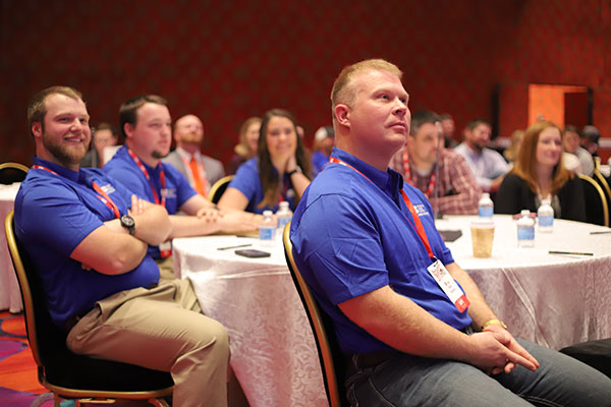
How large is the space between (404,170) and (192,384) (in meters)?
2.04

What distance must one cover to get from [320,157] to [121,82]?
3970mm

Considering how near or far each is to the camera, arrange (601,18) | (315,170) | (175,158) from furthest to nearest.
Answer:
(601,18) > (175,158) > (315,170)

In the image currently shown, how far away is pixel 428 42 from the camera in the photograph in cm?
974

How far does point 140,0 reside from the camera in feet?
25.2

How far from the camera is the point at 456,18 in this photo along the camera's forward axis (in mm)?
9945

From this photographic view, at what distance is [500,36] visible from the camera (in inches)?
408

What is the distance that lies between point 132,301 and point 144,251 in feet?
0.65

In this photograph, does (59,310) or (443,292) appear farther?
(59,310)

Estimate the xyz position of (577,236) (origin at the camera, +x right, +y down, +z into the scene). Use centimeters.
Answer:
(121, 15, 265)

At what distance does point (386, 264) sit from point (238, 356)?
0.95 meters

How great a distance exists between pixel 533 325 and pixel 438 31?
8.49 metres

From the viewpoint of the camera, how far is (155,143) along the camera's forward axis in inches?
124

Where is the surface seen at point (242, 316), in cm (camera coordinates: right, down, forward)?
(-23, 41, 215)

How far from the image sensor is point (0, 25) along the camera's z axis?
6.98 m

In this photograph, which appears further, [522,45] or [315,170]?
[522,45]

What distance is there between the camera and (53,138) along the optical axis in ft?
6.97

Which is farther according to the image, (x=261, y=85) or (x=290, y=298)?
(x=261, y=85)

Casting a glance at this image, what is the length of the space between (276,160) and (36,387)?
1737 millimetres

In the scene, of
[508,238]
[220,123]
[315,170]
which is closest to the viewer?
[508,238]

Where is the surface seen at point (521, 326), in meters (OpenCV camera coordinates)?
(0.75, 0.43, 2.08)

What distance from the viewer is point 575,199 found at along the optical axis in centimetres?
355

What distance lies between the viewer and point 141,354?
73.7 inches
